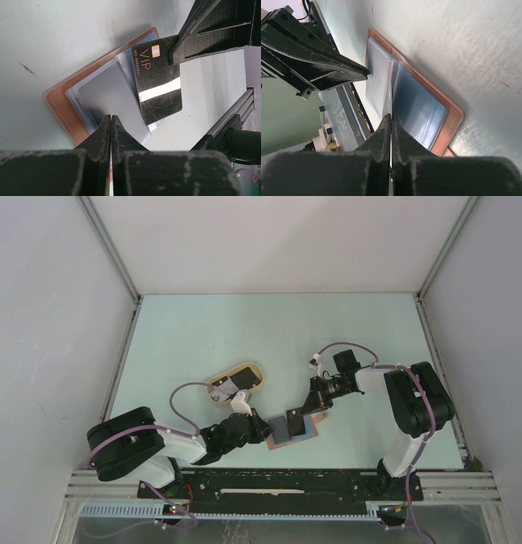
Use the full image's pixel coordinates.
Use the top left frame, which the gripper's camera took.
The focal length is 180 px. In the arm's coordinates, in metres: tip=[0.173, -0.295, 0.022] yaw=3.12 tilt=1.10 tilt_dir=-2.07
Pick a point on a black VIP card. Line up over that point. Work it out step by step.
Black VIP card: pixel (157, 82)
Going straight down, the gripper lands at: (98, 118)
Offset right in the picture ~ 0.056 m
Offset up in the picture ~ 0.035 m
Picture right, in the arm's axes = (cos(yaw), sin(yaw)) = (cos(3.12), sin(3.12)) = (-1.000, 0.022)
Picture up, in the arm's axes = (-sin(yaw), cos(yaw)) = (-0.022, -1.000)
Move = offset right * picture right + offset up * picture up = 0.056 * (-1.000, 0.022) + 0.035 * (-0.022, -1.000) = (-0.057, -0.034) m
New position = tip + move = (0.173, -0.295) + (-0.057, -0.034) = (0.116, -0.329) m
Distance to move = sqrt((-0.057)**2 + (-0.034)**2) = 0.066 m
Lined up to begin with (within 0.02 m)? 0.066 >= 0.02, so no
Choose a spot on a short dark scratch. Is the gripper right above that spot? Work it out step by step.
Short dark scratch: pixel (28, 70)
Going straight down, the gripper lands at: (98, 118)
Offset right in the picture ~ -0.062 m
Offset up in the picture ~ 0.037 m
Picture right, in the arm's axes = (cos(yaw), sin(yaw)) = (cos(3.12), sin(3.12)) = (-1.000, 0.022)
Picture up, in the arm's axes = (-sin(yaw), cos(yaw)) = (-0.022, -1.000)
Move = offset right * picture right + offset up * picture up = -0.062 * (-1.000, 0.022) + 0.037 * (-0.022, -1.000) = (0.061, -0.038) m
New position = tip + move = (0.173, -0.295) + (0.061, -0.038) = (0.234, -0.333) m
Distance to move = sqrt(0.061**2 + (-0.038)**2) = 0.072 m
Lined up (within 0.02 m)? 0.072 >= 0.02, so no
